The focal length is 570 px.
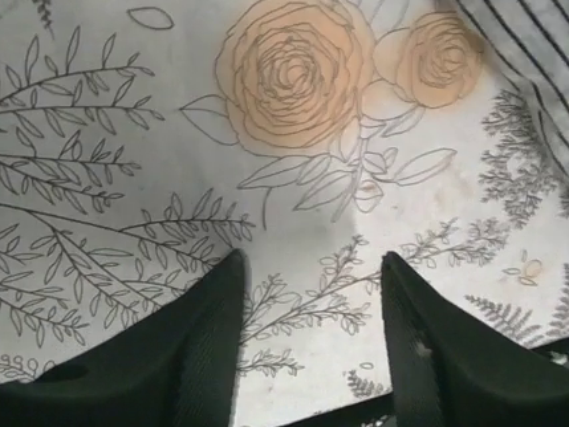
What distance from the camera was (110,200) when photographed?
0.441 ft

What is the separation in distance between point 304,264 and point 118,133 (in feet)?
0.205

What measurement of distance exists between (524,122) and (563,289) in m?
0.076

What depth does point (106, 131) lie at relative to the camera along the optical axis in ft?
0.417

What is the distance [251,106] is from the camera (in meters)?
0.136

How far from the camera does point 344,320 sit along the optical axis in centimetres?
17.6

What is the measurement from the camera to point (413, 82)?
0.483 ft

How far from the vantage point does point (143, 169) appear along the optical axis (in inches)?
5.26

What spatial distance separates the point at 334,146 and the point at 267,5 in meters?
0.040

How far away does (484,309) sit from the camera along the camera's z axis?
196 millimetres

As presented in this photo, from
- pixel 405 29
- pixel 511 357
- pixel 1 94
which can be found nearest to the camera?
pixel 511 357

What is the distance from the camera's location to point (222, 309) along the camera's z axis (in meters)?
0.108

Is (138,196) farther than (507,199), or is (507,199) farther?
(507,199)

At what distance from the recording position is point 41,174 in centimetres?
12.7

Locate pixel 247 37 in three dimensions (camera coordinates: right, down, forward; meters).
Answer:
(-0.008, -0.040, 0.128)

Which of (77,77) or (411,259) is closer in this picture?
(77,77)

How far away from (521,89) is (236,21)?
85 mm

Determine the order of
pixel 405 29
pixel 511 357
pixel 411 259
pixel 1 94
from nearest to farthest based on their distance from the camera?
1. pixel 511 357
2. pixel 1 94
3. pixel 405 29
4. pixel 411 259

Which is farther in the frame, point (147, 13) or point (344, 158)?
point (344, 158)

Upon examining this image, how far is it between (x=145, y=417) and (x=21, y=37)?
0.084m

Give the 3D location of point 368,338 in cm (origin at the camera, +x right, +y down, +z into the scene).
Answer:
(2.7, 4.0, 18.3)

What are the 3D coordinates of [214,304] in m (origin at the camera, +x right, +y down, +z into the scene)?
(-0.013, 0.017, 0.107)
